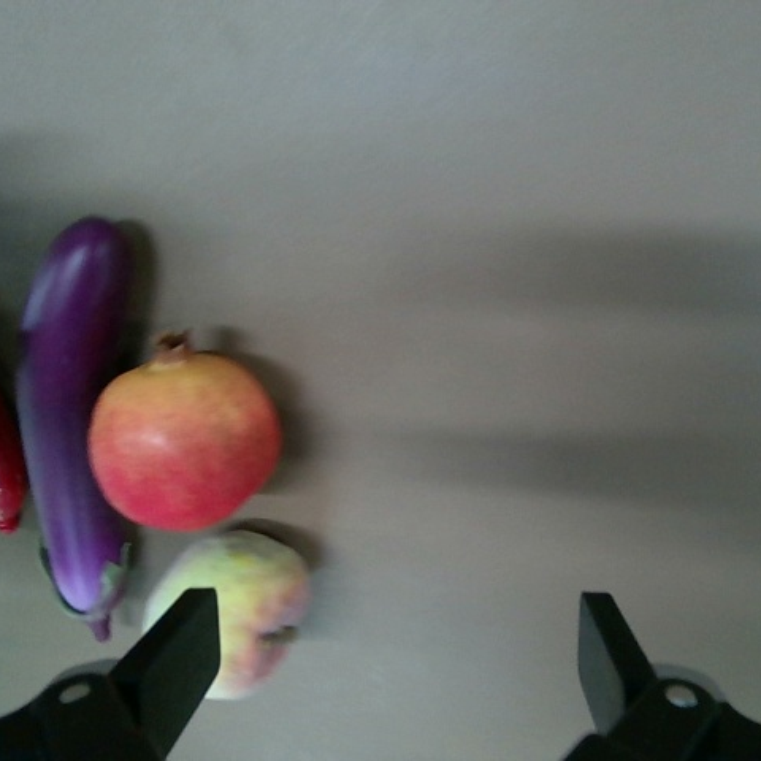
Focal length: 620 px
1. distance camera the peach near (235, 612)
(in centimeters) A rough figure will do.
28 centimeters.
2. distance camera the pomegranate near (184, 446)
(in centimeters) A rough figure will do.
24 centimeters.
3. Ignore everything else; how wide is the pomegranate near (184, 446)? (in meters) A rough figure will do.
0.08 meters.
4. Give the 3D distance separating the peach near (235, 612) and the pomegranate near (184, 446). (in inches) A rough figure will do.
4 inches.
